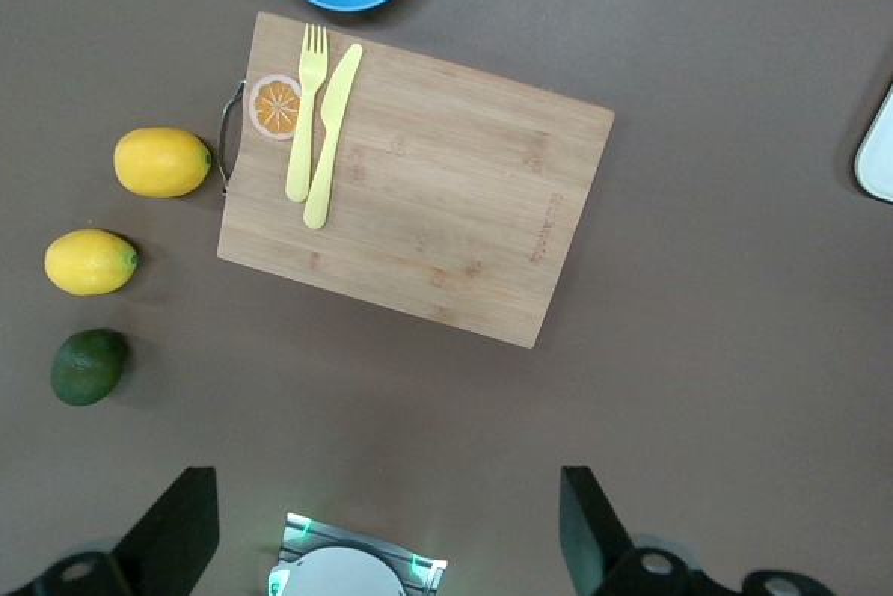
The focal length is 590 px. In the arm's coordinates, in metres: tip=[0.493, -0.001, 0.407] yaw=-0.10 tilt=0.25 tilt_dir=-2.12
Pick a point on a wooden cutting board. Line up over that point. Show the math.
Wooden cutting board: pixel (438, 192)
Going straight down, the gripper lands at: (461, 192)
Offset right in the picture ≈ -0.022 m
Offset up in the picture ≈ 0.000 m
Picture right, in the arm's axes = (cos(yaw), sin(yaw)) = (cos(-0.10), sin(-0.10)) = (0.995, -0.100)
Picture up, in the arm's axes = (-sin(yaw), cos(yaw)) = (0.100, 0.995)
Move = offset right × picture right + offset up × picture up = -0.022 × (0.995, -0.100) + 0.000 × (0.100, 0.995) = (-0.022, 0.002) m
Target = tip + move = (0.493, -0.001) + (-0.022, 0.002) = (0.471, 0.001) m
Length of the move = √((-0.022)² + 0.002²) = 0.022 m
Already lined up (within 0.02 m)? 0.022 ≥ 0.02, so no
